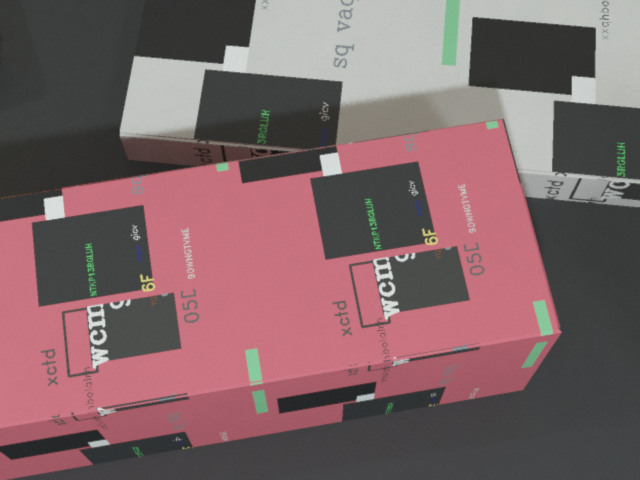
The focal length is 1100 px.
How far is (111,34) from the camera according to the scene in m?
0.449

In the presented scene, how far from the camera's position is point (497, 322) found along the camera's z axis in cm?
33.0

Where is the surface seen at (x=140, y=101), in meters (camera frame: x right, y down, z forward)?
(-0.067, -0.052, 0.414)

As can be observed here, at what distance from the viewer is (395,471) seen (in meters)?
0.382

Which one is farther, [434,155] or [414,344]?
[434,155]

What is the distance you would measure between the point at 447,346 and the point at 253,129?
12.6 cm

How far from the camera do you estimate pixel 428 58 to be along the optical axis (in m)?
0.421

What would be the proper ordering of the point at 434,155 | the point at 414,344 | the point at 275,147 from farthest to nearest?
the point at 275,147
the point at 434,155
the point at 414,344

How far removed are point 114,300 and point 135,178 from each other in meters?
0.041

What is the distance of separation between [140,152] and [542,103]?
153 millimetres

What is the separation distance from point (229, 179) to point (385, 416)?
10.5 centimetres

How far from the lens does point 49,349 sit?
0.327 meters

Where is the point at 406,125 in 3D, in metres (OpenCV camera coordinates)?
(0.032, -0.043, 0.410)

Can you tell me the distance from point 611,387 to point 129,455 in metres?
0.171

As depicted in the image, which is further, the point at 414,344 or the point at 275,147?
the point at 275,147

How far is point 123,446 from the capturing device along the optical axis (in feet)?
1.200

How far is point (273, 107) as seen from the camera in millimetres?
413

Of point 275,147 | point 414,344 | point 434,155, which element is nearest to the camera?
point 414,344

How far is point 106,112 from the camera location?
43.6 cm

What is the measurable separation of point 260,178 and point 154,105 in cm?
8.4

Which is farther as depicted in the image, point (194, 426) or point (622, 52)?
point (622, 52)

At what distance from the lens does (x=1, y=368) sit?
1.065ft

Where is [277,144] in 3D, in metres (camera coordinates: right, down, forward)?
(-0.016, -0.035, 0.407)
